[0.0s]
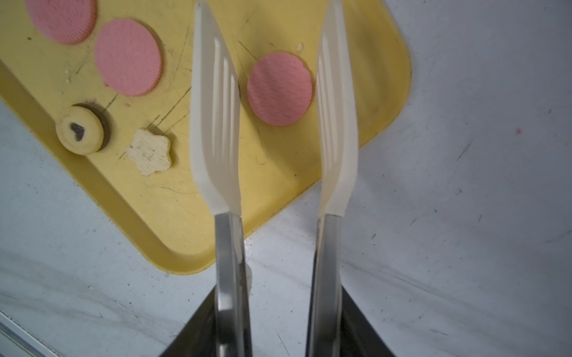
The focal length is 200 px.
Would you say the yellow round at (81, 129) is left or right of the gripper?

left

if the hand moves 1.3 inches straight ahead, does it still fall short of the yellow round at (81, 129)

yes

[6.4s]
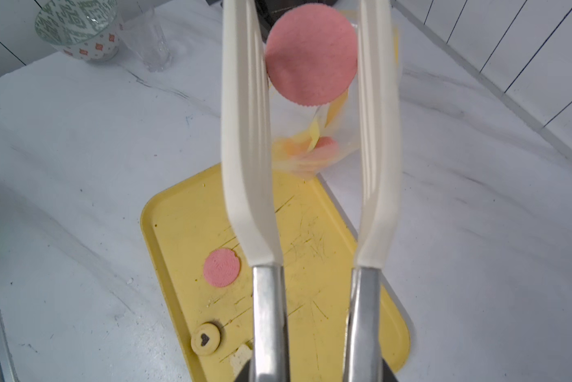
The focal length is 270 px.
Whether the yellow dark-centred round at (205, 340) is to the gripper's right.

no

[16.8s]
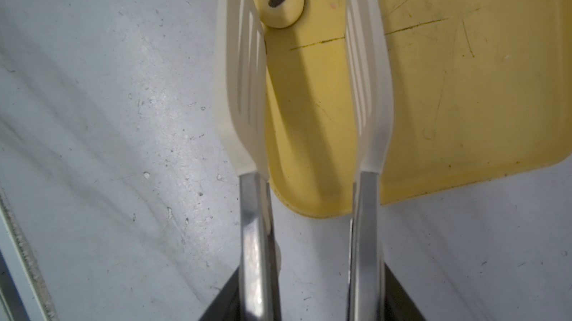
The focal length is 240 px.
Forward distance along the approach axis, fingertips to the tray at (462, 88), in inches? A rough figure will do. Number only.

4

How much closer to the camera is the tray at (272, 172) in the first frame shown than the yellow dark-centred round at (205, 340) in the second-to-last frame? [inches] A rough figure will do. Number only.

6

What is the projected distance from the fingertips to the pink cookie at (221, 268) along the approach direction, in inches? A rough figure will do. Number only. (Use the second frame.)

8

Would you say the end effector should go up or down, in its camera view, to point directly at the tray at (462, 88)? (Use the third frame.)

up

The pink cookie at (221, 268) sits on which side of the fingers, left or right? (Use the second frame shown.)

left

